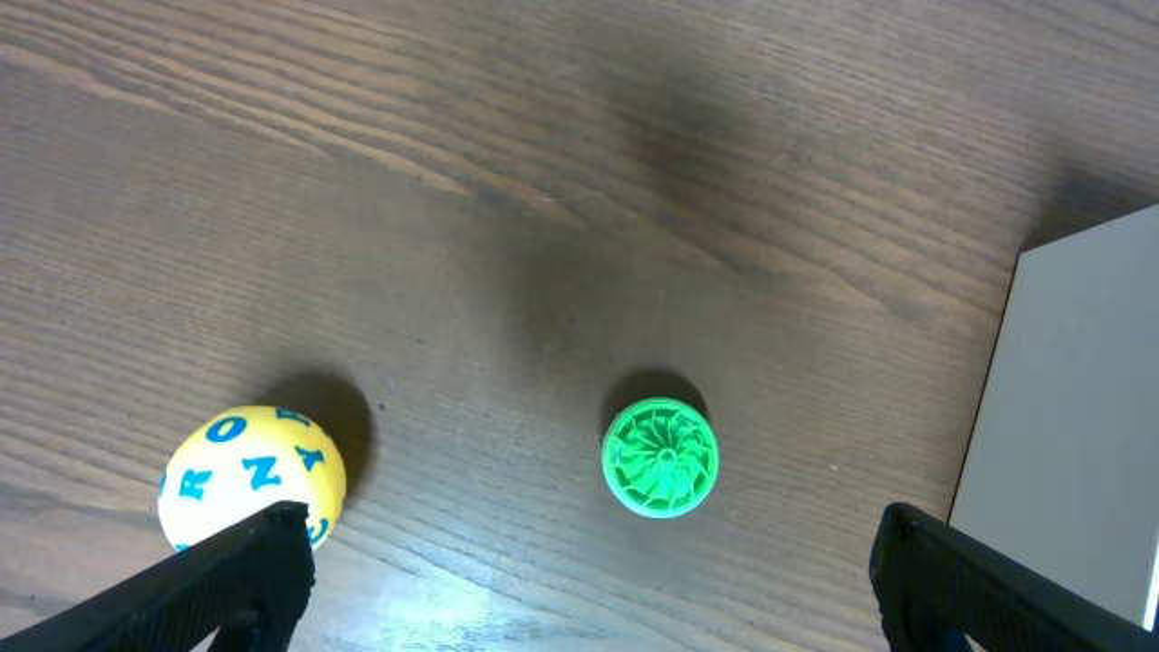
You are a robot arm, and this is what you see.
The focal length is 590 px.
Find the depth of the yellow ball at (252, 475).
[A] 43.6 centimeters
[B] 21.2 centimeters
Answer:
[B]
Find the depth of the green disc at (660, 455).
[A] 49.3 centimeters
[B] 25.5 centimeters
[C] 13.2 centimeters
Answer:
[B]
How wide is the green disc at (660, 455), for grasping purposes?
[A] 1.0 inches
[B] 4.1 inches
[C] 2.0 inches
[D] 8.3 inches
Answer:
[C]
